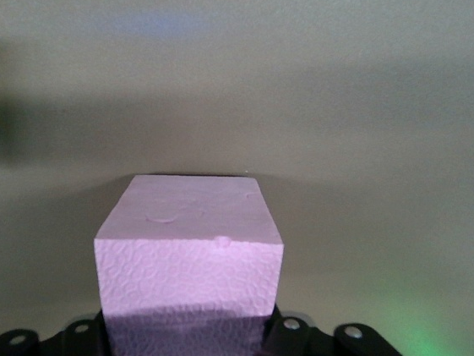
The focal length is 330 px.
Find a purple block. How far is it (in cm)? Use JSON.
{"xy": [189, 245], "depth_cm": 10.7}
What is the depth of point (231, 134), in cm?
16.3
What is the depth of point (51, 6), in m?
0.136
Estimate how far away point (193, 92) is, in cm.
15.4
